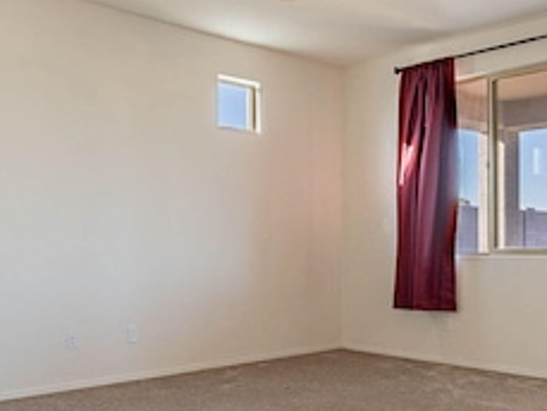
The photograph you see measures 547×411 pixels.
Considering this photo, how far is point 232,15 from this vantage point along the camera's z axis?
5265mm

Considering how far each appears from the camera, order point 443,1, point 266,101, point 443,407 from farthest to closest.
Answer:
point 266,101, point 443,1, point 443,407

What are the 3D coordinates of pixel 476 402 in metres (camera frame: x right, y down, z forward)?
(1.36, 1.32, 4.17)

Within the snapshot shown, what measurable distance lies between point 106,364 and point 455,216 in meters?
3.12

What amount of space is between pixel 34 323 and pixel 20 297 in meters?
0.21

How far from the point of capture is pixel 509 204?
214 inches

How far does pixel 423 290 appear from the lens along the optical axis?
563cm

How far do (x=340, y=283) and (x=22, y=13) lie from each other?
12.3ft

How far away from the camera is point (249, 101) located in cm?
616

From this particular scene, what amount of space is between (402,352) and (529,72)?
8.88 ft

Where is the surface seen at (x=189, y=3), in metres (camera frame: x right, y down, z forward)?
(-0.60, -1.46, 5.02)

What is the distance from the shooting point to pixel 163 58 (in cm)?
548

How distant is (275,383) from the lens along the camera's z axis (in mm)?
4883

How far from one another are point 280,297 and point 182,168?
5.15ft

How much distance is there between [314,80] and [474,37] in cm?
163

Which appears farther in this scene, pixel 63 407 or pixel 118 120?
pixel 118 120

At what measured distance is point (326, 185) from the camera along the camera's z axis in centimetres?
662

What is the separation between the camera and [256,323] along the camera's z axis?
595 centimetres

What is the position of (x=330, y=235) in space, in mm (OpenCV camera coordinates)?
(600, 331, 6621)

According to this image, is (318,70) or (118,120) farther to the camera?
(318,70)

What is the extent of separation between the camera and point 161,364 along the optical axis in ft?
17.3

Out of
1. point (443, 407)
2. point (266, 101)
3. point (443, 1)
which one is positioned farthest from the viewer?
point (266, 101)

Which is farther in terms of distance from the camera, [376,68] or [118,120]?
[376,68]
